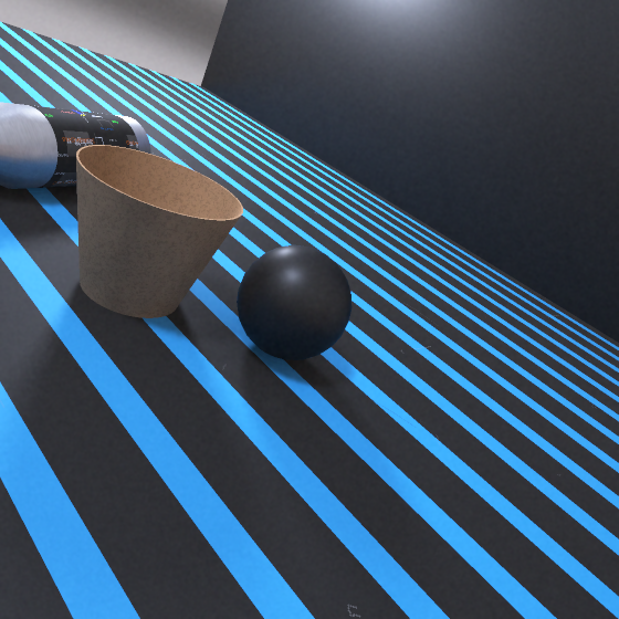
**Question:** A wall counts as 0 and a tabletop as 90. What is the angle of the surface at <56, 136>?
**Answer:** 39 degrees

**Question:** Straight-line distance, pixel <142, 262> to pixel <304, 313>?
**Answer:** 8.6 cm

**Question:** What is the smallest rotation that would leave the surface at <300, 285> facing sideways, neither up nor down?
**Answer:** 40 degrees

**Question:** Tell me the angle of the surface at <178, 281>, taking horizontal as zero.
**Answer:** 76 degrees

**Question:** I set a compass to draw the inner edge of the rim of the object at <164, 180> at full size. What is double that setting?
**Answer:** 8.7 cm

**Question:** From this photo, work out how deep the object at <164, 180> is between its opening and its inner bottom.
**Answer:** 6.4 cm

